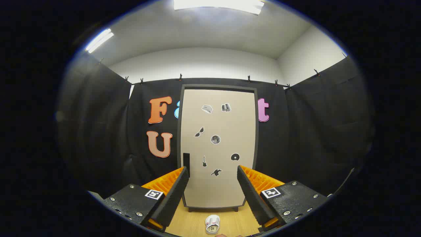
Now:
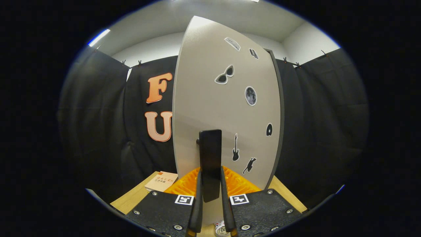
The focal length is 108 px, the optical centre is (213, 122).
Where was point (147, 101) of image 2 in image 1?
[149, 121]
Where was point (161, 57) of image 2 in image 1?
[162, 78]
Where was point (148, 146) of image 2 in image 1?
[148, 159]
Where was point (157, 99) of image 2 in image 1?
[158, 120]
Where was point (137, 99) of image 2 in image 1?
[139, 117]
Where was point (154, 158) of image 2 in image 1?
[152, 169]
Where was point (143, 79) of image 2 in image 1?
[145, 98]
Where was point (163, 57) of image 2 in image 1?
[164, 78]
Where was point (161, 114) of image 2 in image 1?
[162, 134]
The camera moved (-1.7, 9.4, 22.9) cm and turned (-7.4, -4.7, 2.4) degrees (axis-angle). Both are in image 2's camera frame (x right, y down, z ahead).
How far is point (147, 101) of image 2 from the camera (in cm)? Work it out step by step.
In image 1: (149, 121)
Lens distortion: too large to triangulate
Depth by eye ≈ 79.1 cm
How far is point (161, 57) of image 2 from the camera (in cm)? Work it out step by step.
In image 1: (162, 78)
Lens distortion: too large to triangulate
Depth by eye ≈ 82.1 cm
